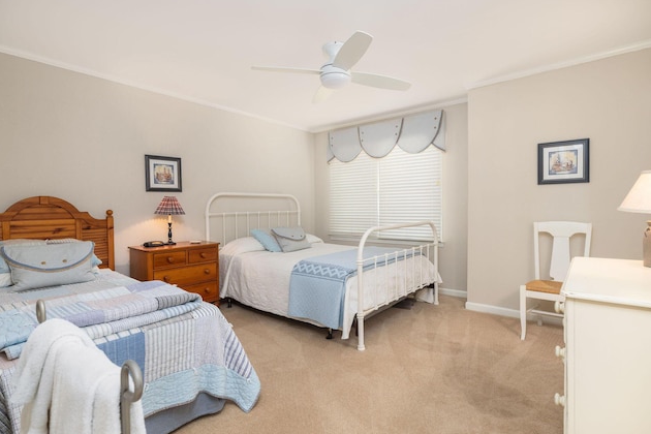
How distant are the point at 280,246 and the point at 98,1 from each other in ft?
8.52

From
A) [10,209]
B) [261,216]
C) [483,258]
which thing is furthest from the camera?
[261,216]

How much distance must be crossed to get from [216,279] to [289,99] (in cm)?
215

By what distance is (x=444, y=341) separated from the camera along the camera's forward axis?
2.83 meters

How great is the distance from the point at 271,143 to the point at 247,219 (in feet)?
3.77

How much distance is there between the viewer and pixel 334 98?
12.6 ft

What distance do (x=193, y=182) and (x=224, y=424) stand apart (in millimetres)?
2721

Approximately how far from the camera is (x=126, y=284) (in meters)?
2.20

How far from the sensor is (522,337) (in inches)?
112

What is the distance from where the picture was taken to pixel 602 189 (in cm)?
287

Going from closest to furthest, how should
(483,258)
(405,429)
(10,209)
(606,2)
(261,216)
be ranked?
(405,429)
(606,2)
(10,209)
(483,258)
(261,216)

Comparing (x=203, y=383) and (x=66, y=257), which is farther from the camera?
(x=66, y=257)

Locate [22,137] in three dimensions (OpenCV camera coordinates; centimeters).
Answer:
(-243, -63, 271)

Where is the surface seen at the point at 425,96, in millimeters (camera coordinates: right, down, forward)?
(1141, -1377, 3846)

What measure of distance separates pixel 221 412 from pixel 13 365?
3.41 feet

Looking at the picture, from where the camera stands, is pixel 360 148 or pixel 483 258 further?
pixel 360 148

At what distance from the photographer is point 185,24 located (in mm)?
2280

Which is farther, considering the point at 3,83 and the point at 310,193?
the point at 310,193

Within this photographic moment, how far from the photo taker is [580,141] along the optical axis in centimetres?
294

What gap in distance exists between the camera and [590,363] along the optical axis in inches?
45.6

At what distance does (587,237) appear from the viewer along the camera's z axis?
2895 mm

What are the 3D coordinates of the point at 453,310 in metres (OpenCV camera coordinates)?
(1.37, 1.00, 3.61)

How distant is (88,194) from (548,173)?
13.8 ft
